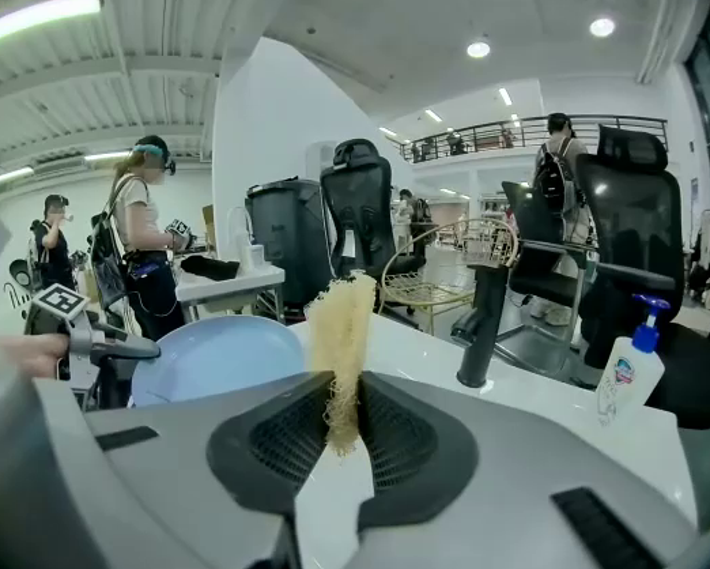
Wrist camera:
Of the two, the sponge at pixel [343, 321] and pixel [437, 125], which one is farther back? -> Pixel [437, 125]
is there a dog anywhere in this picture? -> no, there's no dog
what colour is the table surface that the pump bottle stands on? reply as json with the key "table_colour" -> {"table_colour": "white"}
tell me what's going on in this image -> a gripper holds a tan, fibrous scrubber over a white table with a light blue plate and a pump bottle, in a big indoor space with office chairs and people wearing headgear and backpacks.
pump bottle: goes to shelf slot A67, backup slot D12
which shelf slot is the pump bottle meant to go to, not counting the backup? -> the pump bottle goes to shelf slot A67.
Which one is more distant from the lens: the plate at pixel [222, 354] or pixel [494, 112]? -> Pixel [494, 112]
